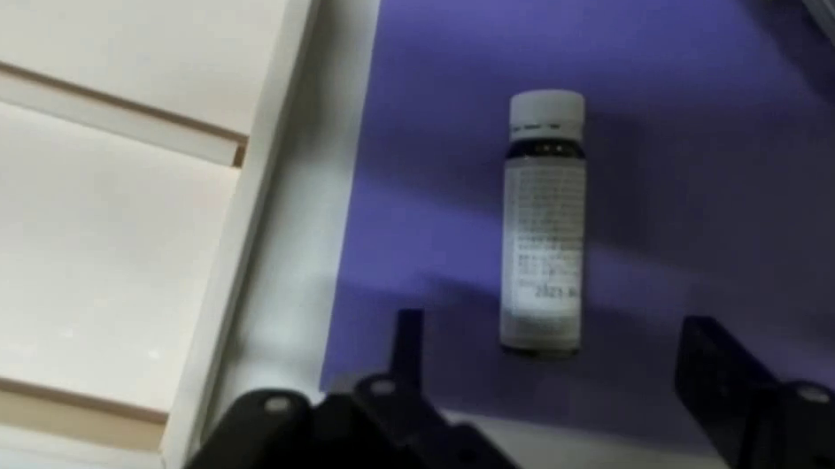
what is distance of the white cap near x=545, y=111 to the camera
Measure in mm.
198 mm.
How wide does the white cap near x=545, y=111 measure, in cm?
1.5 cm.
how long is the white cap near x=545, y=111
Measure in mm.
23 mm.
